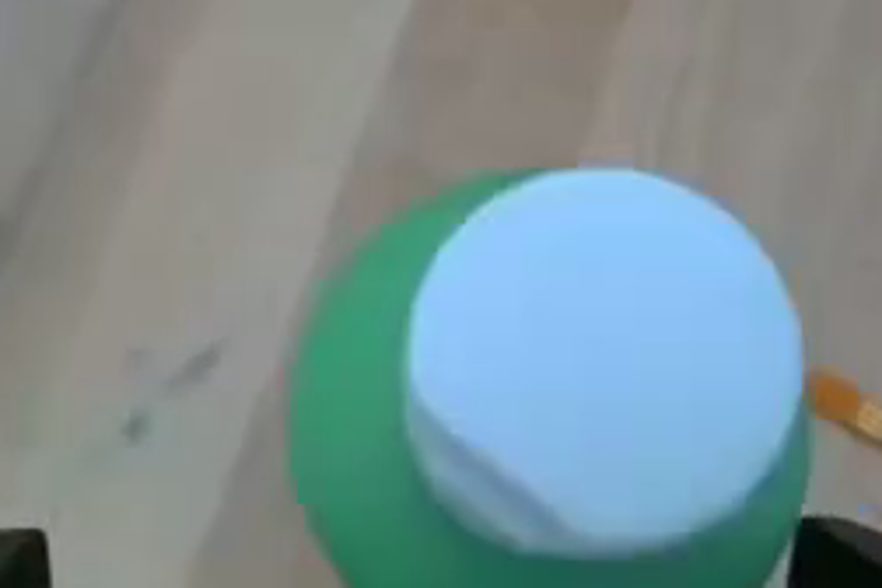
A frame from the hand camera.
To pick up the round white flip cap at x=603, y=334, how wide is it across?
Somewhere near 3.0 cm.
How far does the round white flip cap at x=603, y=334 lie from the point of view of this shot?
I'd say 8.8 cm.
